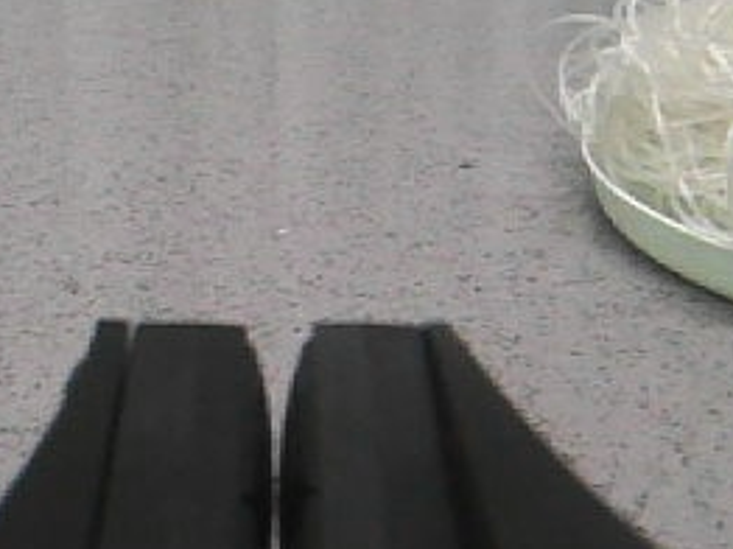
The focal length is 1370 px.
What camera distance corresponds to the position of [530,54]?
610mm

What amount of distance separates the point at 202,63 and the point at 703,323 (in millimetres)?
276

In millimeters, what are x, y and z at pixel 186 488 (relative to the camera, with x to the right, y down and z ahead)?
(-12, 14, 93)

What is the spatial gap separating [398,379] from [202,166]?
0.37 metres

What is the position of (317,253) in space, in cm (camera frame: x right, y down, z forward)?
(-1.4, -0.6, 40.8)

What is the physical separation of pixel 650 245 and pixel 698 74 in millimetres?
51

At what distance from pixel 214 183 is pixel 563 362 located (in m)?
0.15

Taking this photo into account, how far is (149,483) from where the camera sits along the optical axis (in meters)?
0.09

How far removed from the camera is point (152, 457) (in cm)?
9.6

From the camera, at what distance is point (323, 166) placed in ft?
1.56

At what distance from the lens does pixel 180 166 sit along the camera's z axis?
0.47 m

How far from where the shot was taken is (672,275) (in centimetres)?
40.4

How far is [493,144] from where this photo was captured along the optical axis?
501mm

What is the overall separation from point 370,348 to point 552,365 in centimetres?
24.5

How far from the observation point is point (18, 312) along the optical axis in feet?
1.20

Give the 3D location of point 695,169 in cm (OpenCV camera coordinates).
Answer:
(9.0, -2.9, 38.4)

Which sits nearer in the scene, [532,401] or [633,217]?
[532,401]

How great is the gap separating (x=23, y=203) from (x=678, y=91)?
0.20 metres

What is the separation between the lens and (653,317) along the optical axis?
1.247ft
